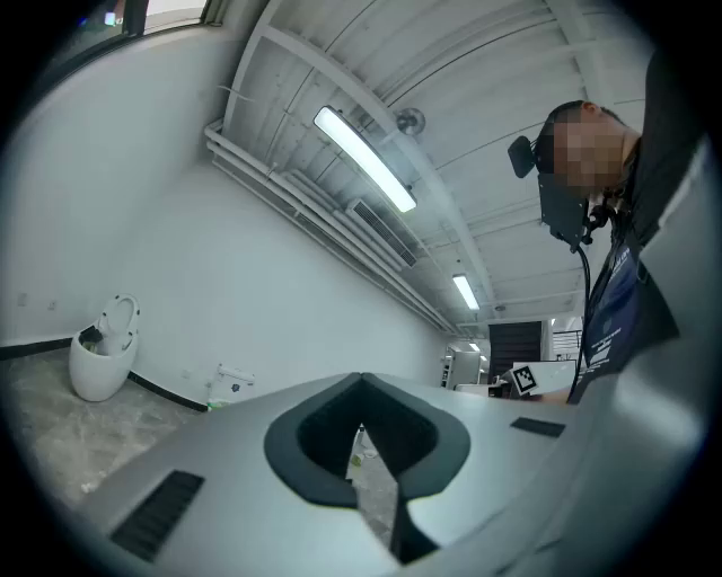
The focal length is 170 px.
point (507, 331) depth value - 4.41 meters
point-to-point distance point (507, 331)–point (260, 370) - 6.51 meters
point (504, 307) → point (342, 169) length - 4.26 meters
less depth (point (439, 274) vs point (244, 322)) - point (244, 322)
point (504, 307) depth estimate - 3.22 meters
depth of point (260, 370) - 1.99 meters
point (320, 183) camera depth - 2.37 meters
